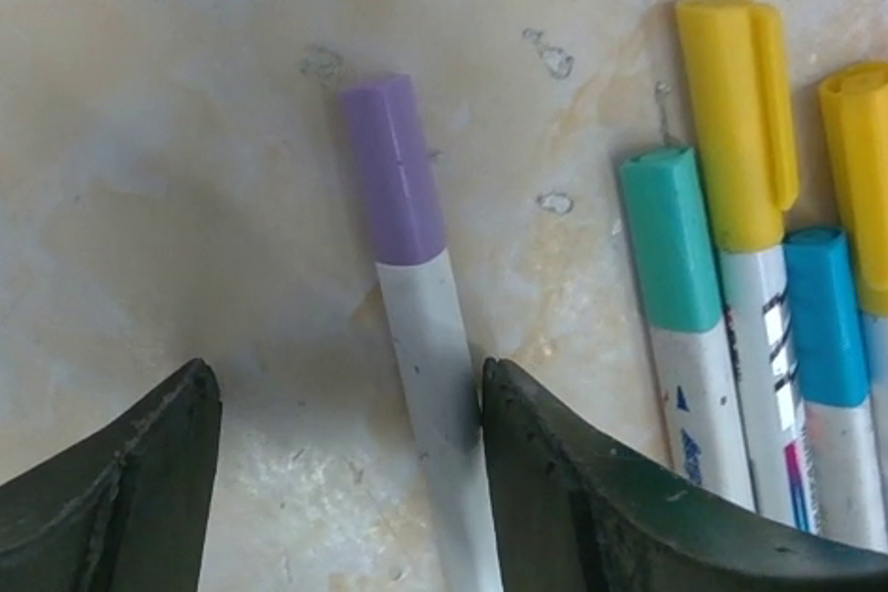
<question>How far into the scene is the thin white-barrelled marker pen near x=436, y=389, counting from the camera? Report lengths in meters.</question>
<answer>The camera is 0.146 meters from the thin white-barrelled marker pen near x=436, y=389.</answer>
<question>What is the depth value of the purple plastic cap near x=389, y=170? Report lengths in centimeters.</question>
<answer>Its depth is about 13.4 centimeters.</answer>
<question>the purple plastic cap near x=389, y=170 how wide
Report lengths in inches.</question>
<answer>Somewhere near 0.5 inches.</answer>
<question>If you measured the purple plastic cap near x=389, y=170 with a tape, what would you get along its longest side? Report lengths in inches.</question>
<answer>That's around 1.2 inches.</answer>
